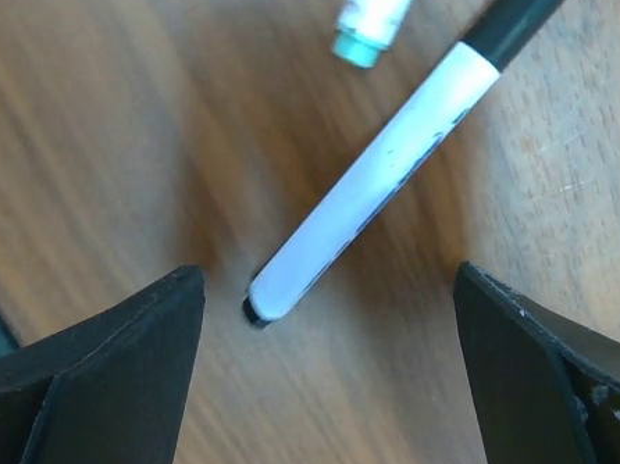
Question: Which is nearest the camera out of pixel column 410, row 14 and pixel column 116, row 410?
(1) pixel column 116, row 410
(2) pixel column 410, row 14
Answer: 1

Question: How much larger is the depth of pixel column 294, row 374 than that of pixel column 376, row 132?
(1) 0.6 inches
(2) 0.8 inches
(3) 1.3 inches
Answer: 3

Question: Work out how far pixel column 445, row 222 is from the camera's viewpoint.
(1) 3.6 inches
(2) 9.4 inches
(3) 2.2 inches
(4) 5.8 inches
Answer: 4

